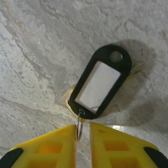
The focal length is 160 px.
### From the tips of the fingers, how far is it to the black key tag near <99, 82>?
3.2 cm

